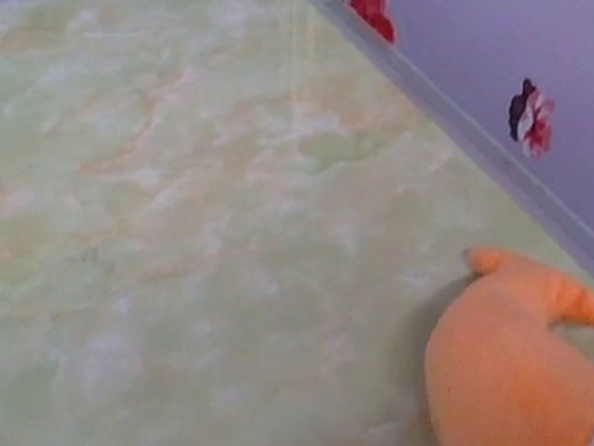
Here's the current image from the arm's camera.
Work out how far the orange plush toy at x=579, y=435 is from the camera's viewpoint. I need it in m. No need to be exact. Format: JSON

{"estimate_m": 0.18}

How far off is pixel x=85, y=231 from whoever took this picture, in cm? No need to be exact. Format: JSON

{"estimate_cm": 33}

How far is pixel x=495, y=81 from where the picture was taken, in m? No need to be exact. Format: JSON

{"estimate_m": 0.44}

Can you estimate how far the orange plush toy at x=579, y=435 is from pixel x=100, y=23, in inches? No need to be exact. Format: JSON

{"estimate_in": 15}

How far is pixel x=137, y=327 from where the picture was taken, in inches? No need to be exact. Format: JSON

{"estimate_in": 12}

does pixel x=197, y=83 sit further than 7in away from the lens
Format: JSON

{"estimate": true}

